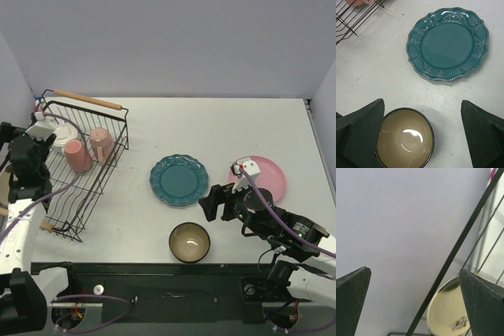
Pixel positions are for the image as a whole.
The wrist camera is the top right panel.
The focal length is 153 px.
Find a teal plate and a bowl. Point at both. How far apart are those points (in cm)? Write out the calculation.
Teal plate: at (447, 43), depth ≈ 38.8 cm
Bowl: at (405, 138), depth ≈ 34.4 cm
Offset across the image ≈ 24.8 cm
Depth offset = 38.8 − 34.4 = 4.4 cm
Straight-line distance = √(offset across the image² + depth offset²) = √(24.8² + 4.4²) = 25.2 cm
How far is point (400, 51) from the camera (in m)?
0.427
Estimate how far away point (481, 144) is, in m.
0.097
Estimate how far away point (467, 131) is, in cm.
12.7
